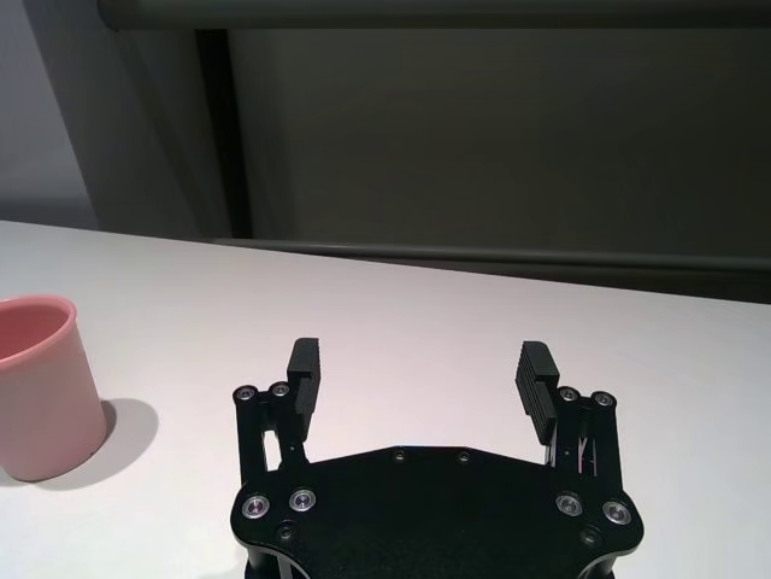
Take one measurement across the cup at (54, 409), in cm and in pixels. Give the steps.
True size ≈ 10.0 cm
Endpoints: (54, 297), (54, 477)
Size in the image = 477 - 297 = 180 px
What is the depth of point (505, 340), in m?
0.374
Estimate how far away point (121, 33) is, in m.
0.657
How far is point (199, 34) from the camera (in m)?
0.855
